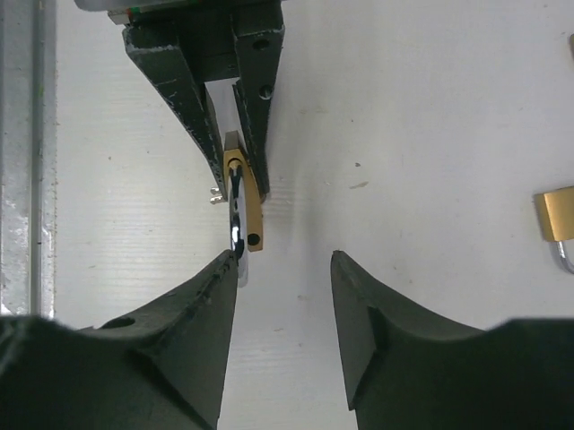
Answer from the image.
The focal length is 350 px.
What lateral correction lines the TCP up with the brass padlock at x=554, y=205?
Right 20.9 centimetres
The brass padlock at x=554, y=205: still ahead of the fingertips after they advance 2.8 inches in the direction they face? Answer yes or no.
Yes
